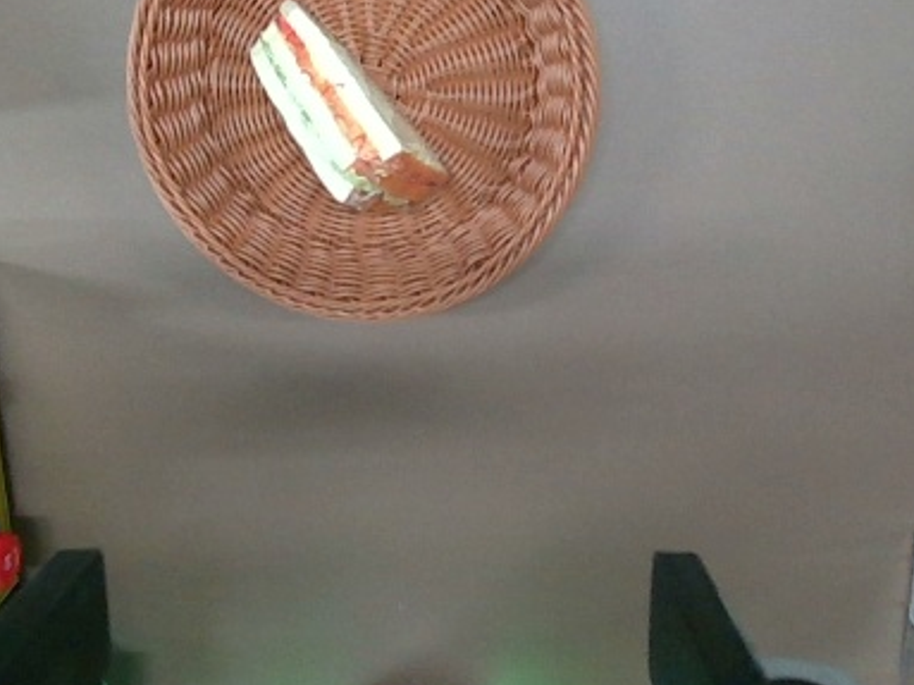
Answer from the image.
the sandwich above/below tool axis (wrist cam):
7.9 cm up.
the sandwich distance along gripper axis:
38.5 cm.
the sandwich lateral offset from jaws:
5.0 cm left.
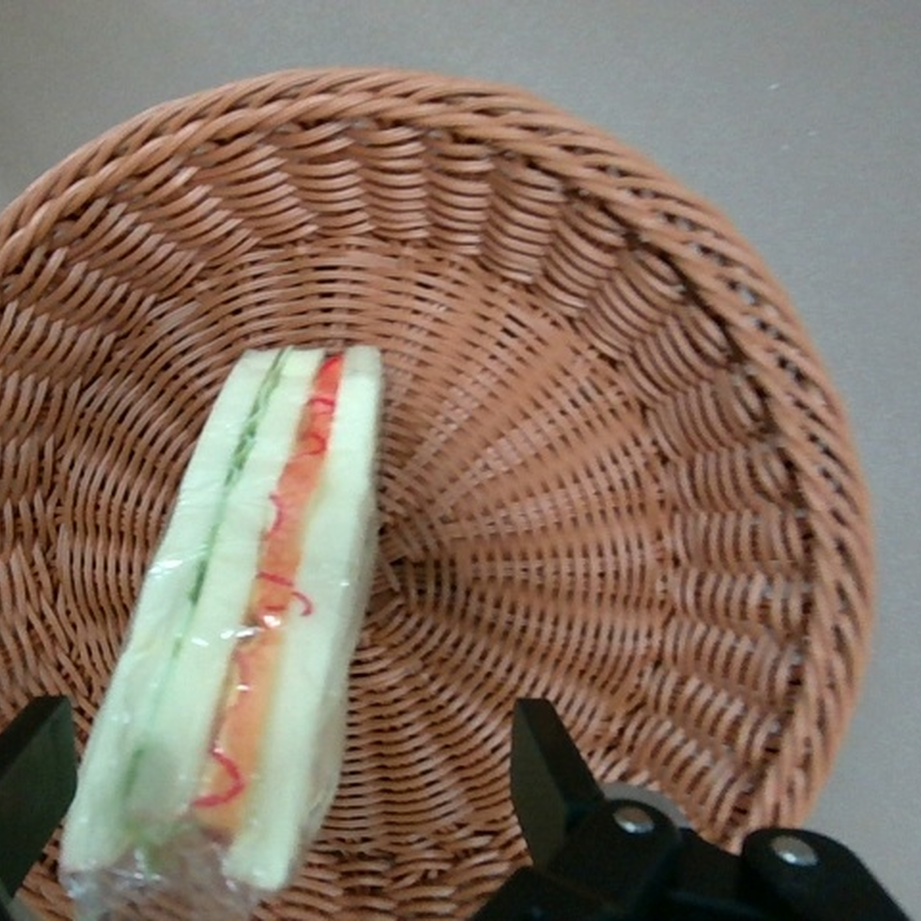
the sandwich at (244, 634) above/below tool axis (wrist cam):
1.1 cm up.
the sandwich at (244, 634) distance along gripper axis:
1.5 cm.
the sandwich at (244, 634) lateral offset from jaws:
1.4 cm left.
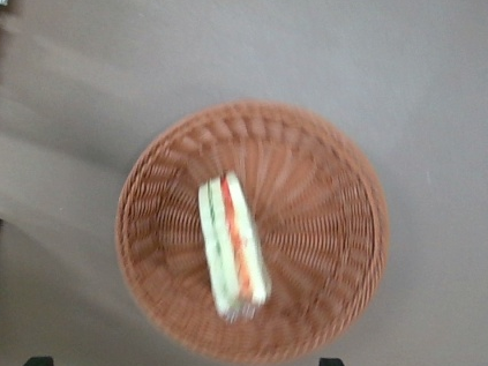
the basket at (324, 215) distance along gripper axis:
35.0 cm.
the basket lateral offset from jaws:
12.9 cm right.
